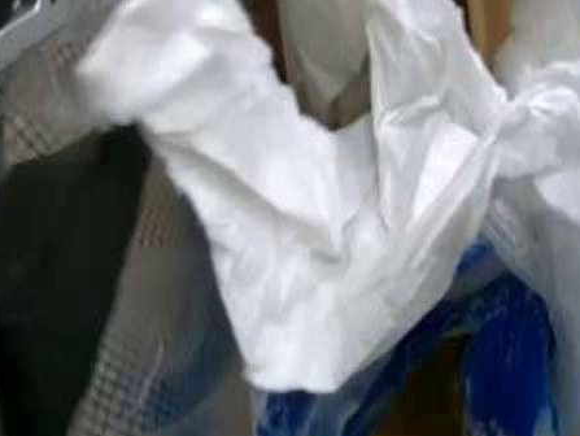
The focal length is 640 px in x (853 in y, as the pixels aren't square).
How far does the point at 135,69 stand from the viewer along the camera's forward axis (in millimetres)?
128

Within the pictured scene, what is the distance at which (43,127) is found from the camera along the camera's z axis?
0.636ft

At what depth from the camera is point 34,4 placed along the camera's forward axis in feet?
0.54

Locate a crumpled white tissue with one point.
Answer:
[315,225]

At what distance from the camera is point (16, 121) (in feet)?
0.61

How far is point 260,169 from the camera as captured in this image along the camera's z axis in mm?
133
